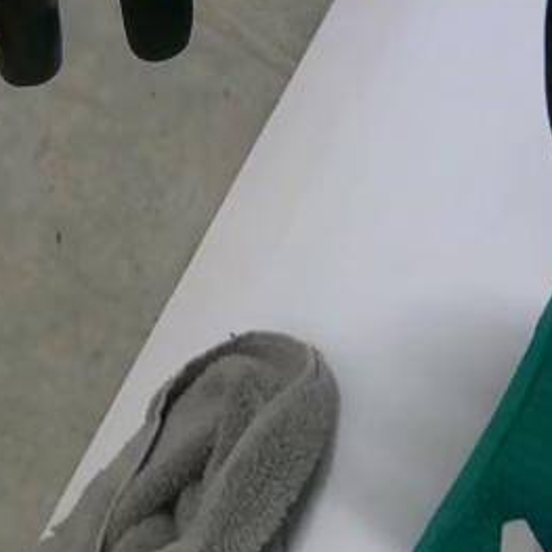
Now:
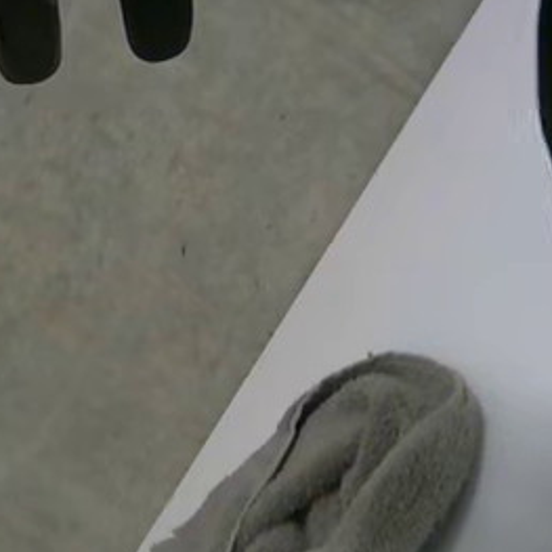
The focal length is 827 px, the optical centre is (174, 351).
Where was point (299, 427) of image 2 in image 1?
[164, 415]
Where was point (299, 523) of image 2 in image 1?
[168, 515]
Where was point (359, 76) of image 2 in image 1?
[230, 50]
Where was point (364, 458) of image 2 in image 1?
[222, 443]
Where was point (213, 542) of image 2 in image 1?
[84, 540]
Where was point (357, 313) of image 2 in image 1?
[232, 293]
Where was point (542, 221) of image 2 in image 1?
[395, 188]
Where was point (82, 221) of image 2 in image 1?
out of view
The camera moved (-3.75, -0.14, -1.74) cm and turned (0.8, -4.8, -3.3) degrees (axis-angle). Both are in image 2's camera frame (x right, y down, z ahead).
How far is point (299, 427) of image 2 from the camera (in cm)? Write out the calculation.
Same point in image 1: (164, 415)
Lens distortion: small
With the camera's turn undone = (164, 415) rotated by (-0.8, 4.8, 3.3) degrees = (229, 428)
Parallax in x = 229 − 299 = -70 px
Pixels from centre = 229 − 174 = 55 px
Depth = (focal length × move right − pixels from centre × move ahead) / parallax = (827 × (-3.75) − 55 × (-1.74)) / (-70) = (-3101.25 − (-95.7)) / (-70) = -3005.55 / (-70) = 42.9 cm
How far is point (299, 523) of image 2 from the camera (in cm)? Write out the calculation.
Same point in image 1: (168, 515)
Lens distortion: small
With the camera's turn undone = (168, 515) rotated by (-0.8, 4.8, 3.3) degrees = (228, 529)
Parallax in x = 228 − 299 = -71 px
Pixels from centre = 228 − 174 = 54 px
Depth = (focal length × move right − pixels from centre × move ahead) / parallax = (827 × (-3.75) − 54 × (-1.74)) / (-71) = (-3101.25 − (-93.96)) / (-71) = -3007.29 / (-71) = 42.4 cm
